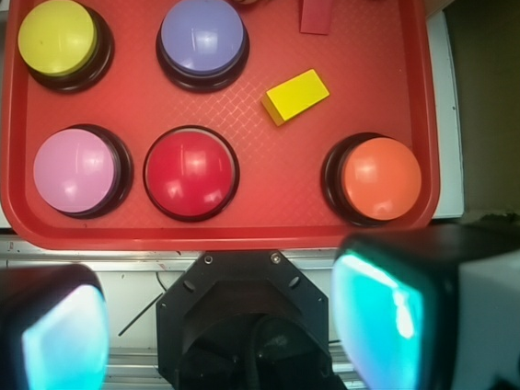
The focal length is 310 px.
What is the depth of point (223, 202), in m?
0.263
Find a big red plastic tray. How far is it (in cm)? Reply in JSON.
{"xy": [216, 223], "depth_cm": 28.2}
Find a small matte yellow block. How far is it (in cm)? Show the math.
Location: (295, 95)
Edge pixels: (285, 81), (303, 111)
Size in pixels = √((303 - 285)² + (111 - 81)²) = 35 px
Real size ≈ 3.1 cm
Distance from the camera = focal length × real size / size in pixels = 310 × 3.1 / 35 = 27.5 cm
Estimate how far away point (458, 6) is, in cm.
29.1
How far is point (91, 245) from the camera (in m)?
0.268
